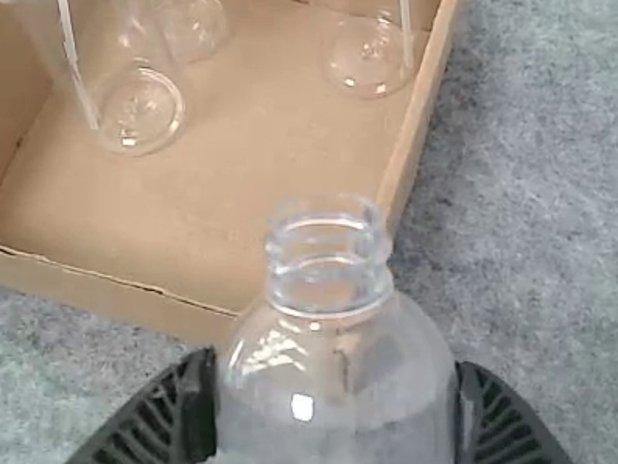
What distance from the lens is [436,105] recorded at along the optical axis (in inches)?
11.12

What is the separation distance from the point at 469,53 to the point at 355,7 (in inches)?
2.00

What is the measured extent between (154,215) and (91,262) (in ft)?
0.092

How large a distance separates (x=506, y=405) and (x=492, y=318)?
0.122 meters

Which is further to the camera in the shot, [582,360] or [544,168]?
[544,168]

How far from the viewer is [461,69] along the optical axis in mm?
289

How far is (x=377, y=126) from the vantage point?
275mm

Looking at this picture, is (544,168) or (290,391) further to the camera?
(544,168)

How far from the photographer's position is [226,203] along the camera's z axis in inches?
10.40

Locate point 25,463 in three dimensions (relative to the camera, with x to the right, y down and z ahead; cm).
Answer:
(-8.9, 7.3, 22.3)

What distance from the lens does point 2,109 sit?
26.3 centimetres

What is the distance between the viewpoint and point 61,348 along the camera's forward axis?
0.793 feet

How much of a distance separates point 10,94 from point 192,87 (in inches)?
2.64

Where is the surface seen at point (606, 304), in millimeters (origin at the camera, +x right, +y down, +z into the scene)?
(102, 25, 237)

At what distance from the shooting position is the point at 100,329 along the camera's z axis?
244 mm

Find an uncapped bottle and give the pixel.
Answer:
(324, 259)

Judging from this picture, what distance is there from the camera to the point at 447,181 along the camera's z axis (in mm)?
265

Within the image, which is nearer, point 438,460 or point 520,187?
point 438,460
